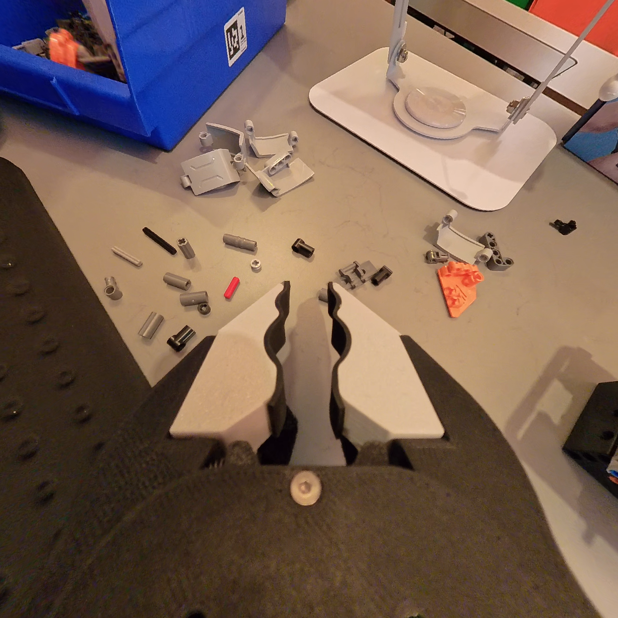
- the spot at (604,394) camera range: 16 cm
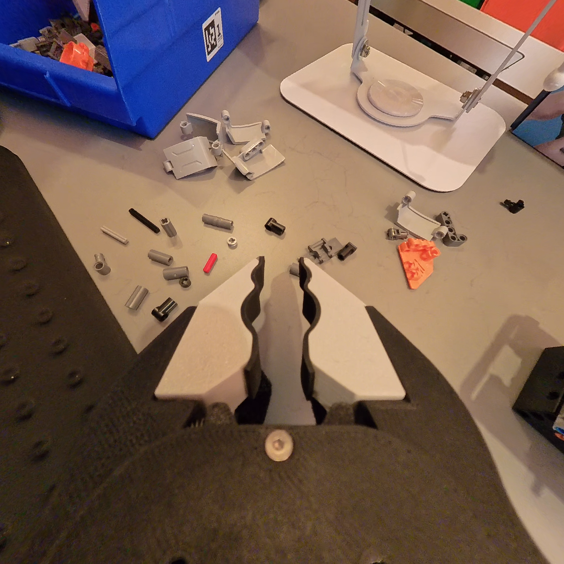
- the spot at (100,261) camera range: 17 cm
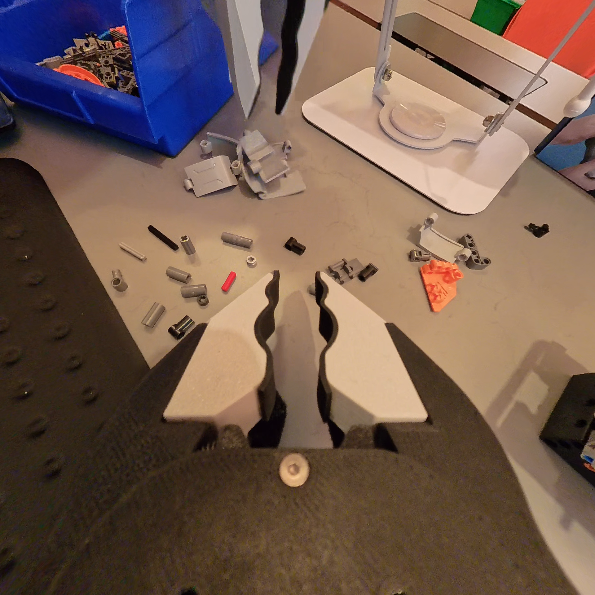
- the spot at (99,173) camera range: 22 cm
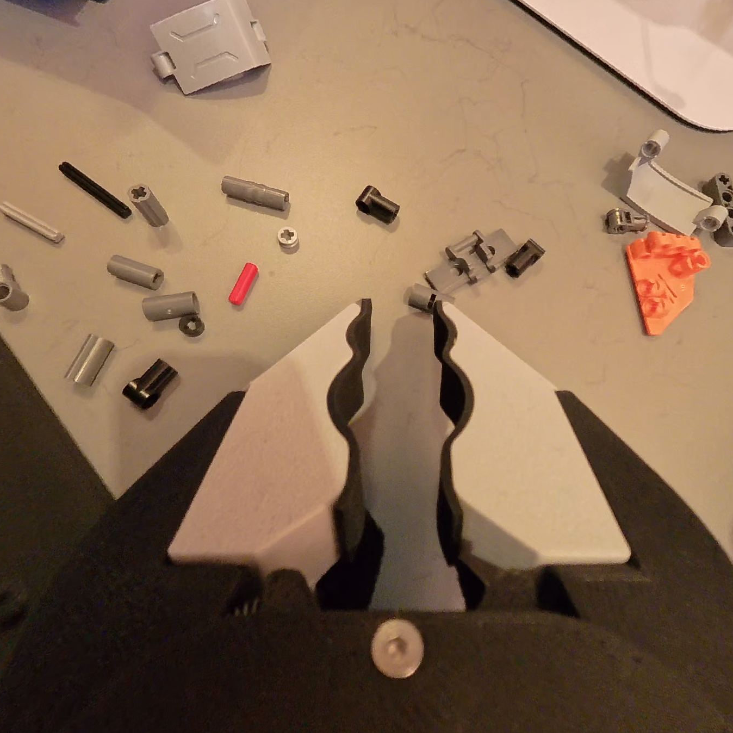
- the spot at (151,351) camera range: 16 cm
